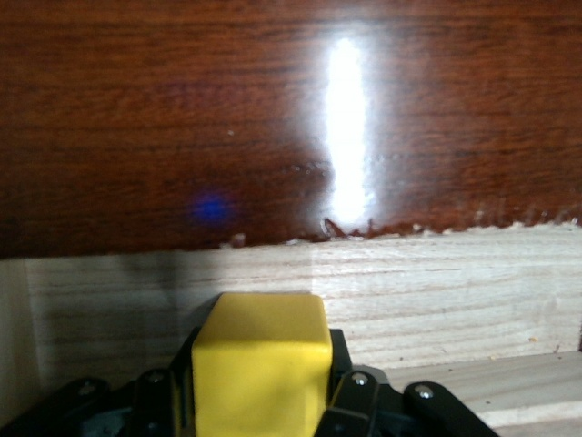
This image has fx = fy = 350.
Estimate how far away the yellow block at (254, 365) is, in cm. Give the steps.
Real span ≈ 4.7 cm
Endpoints: (193, 365), (330, 365)
Span in pixels = 330 − 193 = 137 px
Distance from the camera = focal length × real span ÷ span in pixels = 350 × 4.7 ÷ 137 = 12.0 cm
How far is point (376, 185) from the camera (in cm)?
8.3
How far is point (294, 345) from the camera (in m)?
0.121
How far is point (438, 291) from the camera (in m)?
0.185
